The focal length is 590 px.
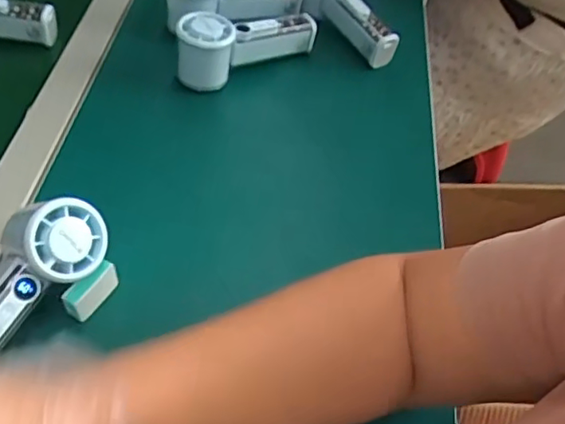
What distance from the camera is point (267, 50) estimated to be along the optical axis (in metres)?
0.60

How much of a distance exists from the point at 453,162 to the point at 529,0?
323 millimetres

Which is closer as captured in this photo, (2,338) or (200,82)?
(2,338)

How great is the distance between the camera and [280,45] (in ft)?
2.00

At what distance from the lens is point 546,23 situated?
833 mm

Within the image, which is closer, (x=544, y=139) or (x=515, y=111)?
(x=515, y=111)

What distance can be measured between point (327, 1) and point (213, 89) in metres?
0.18

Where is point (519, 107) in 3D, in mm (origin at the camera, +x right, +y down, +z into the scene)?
(375, -166, 933)

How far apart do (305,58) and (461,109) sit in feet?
1.31

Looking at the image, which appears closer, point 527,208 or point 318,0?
point 318,0

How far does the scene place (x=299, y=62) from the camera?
2.063 ft

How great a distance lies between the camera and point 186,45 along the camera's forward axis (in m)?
0.54

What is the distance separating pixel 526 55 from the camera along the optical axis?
33.92 inches

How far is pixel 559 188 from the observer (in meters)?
1.00

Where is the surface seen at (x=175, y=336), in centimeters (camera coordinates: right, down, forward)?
(-5.6, 6.5, 30.7)

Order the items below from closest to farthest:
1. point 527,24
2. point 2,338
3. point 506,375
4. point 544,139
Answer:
1. point 506,375
2. point 2,338
3. point 527,24
4. point 544,139

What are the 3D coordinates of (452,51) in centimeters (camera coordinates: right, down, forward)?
(25.9, -24.5, 89.7)

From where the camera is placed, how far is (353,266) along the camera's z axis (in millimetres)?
379

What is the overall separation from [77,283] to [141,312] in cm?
37.1

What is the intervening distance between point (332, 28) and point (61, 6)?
0.52 m

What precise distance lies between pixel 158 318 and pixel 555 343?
585 mm

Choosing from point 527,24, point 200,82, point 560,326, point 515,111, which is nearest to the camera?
point 560,326

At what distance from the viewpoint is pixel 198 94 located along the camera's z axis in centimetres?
58.8
